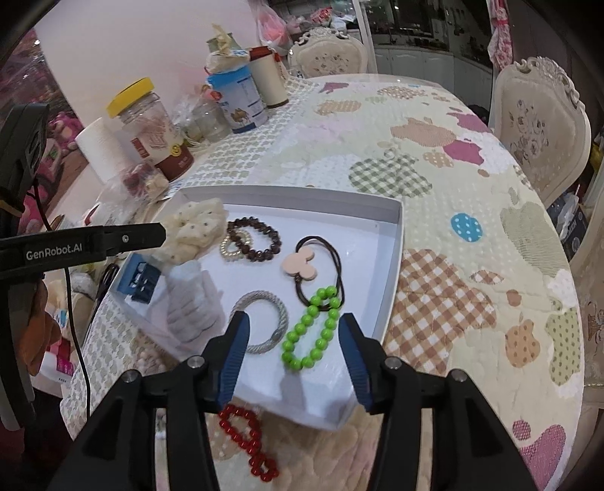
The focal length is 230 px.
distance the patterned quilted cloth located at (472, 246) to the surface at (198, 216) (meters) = 0.326
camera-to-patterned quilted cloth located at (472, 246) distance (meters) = 0.187
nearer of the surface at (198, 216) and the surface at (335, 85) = surface at (198, 216)
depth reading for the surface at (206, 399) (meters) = 0.063
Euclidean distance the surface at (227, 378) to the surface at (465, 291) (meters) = 0.205
